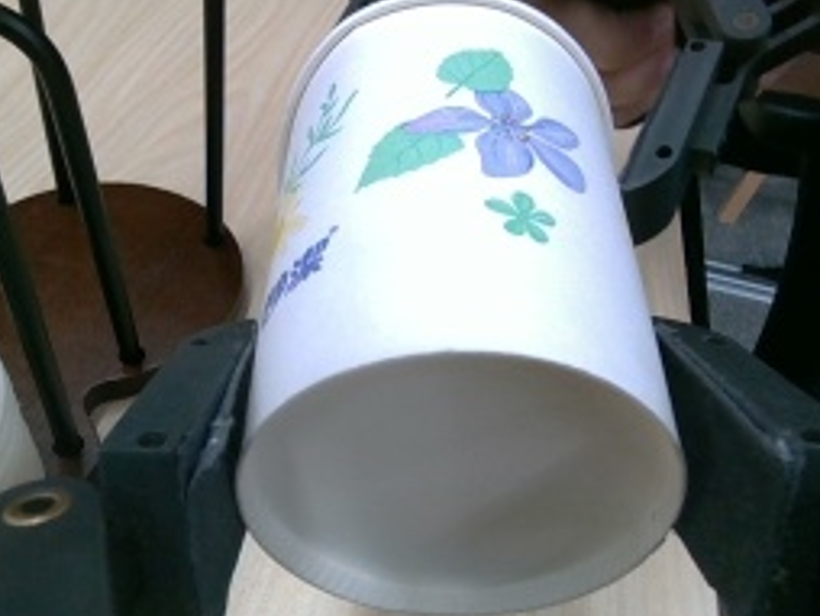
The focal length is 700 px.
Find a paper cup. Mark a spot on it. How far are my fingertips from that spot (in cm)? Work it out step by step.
Where the fingertips would meet: pixel (444, 372), depth ≈ 11.4 cm
Paper cup: pixel (460, 291), depth ≈ 6.6 cm
Forward = object depth - fingertip depth = 6.6 - 11.4 = -4.8 cm
Right of the fingertips ≈ -0.3 cm
Down from the fingertips ≈ -1.1 cm
Straight-line distance = √(forward² + right² + down²) = √((-4.8)² + (-0.3)² + (-1.1)²) = 4.9 cm
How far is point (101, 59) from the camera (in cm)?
38.3
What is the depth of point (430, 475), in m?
0.073
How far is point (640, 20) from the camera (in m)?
0.197
